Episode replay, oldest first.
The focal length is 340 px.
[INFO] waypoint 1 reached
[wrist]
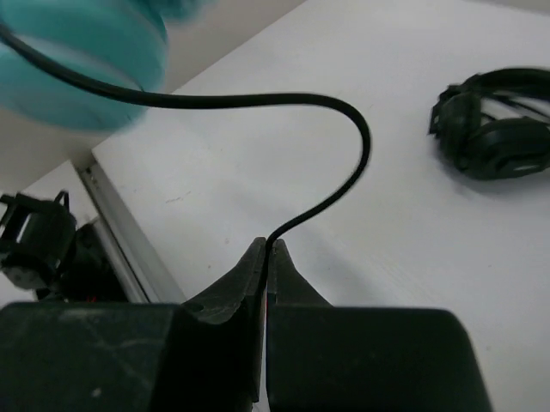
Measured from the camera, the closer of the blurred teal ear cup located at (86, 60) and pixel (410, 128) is the blurred teal ear cup located at (86, 60).
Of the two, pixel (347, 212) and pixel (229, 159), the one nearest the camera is pixel (347, 212).
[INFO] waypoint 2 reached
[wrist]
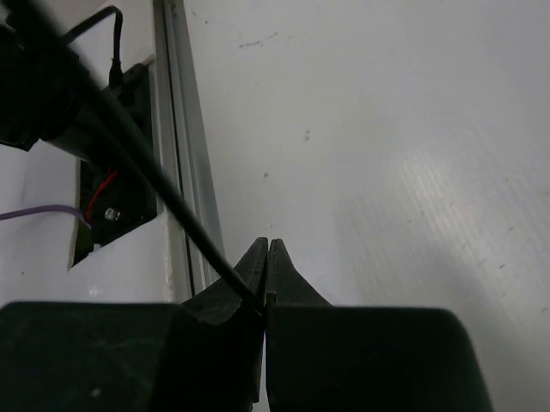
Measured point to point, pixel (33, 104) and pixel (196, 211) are 13.4 centimeters apart.
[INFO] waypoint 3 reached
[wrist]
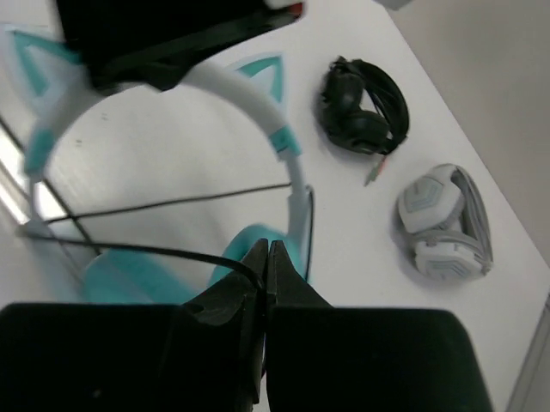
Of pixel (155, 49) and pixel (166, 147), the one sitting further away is pixel (166, 147).
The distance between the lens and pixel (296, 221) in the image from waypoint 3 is 27.1 centimeters.
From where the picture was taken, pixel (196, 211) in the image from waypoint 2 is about 26.4 centimeters away.
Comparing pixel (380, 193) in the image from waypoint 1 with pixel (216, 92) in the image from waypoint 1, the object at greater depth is pixel (216, 92) in the image from waypoint 1.
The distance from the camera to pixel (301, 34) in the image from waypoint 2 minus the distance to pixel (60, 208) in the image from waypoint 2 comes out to -7.2 centimeters.
